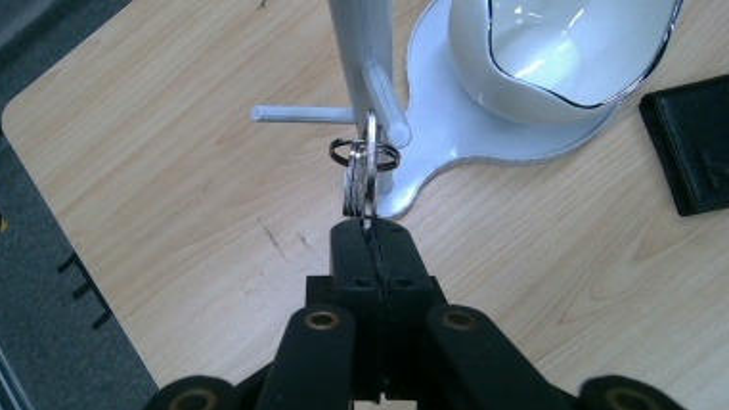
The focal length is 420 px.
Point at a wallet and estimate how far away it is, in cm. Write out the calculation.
Pixel: (695, 144)
Opposite edges: (682, 85), (711, 210)
Apparent size = √((711 - 682)² + (210 - 85)²) = 128 px
Actual size ≈ 9.3 cm
Distance from the camera = focal length × actual size / apparent size = 420 × 9.3 / 128 = 30.5 cm
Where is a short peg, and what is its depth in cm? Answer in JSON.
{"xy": [385, 98], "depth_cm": 10.6}
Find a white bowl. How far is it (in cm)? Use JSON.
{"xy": [559, 48], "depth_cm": 32.0}
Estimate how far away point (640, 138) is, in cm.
31.4
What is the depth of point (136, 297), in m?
0.355
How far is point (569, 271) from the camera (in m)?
0.305
